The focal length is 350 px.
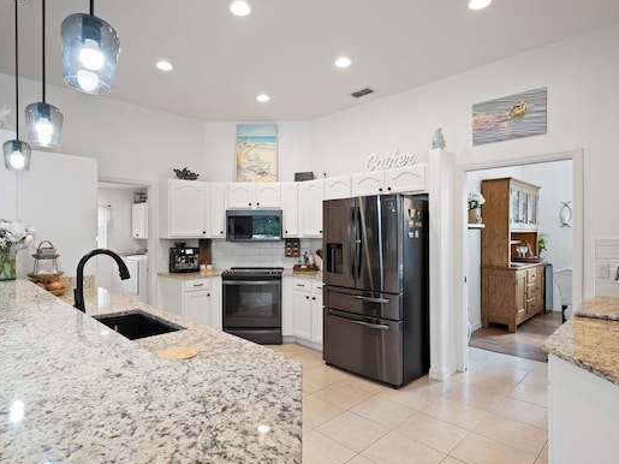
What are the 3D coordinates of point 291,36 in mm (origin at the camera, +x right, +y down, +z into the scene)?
(-154, -1600, 2900)

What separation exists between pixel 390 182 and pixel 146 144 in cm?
308

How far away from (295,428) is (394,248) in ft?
8.94

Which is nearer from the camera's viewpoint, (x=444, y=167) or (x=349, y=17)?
(x=349, y=17)

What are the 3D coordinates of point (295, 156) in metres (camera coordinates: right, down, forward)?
(-0.22, -1.07, 5.03)

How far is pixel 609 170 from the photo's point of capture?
2867 millimetres

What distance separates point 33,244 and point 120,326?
5.42 feet

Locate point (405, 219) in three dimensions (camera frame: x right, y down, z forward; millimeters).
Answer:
(876, -115, 3289)

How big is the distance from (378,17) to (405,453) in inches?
120

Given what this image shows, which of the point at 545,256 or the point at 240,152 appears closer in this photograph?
the point at 240,152

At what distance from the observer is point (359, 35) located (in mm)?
2911

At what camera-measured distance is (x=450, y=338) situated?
11.7 feet

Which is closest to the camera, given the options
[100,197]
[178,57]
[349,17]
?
[349,17]

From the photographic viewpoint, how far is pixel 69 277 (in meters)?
3.14

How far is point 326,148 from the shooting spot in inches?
191

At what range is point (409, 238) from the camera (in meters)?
3.34

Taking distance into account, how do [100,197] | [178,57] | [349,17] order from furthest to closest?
[100,197]
[178,57]
[349,17]

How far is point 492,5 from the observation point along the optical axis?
8.48ft

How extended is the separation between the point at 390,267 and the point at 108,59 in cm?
264

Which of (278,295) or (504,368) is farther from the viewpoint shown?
(278,295)

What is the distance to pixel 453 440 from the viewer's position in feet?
7.91

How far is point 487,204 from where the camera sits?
5474mm

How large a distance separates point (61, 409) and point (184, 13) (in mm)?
2761
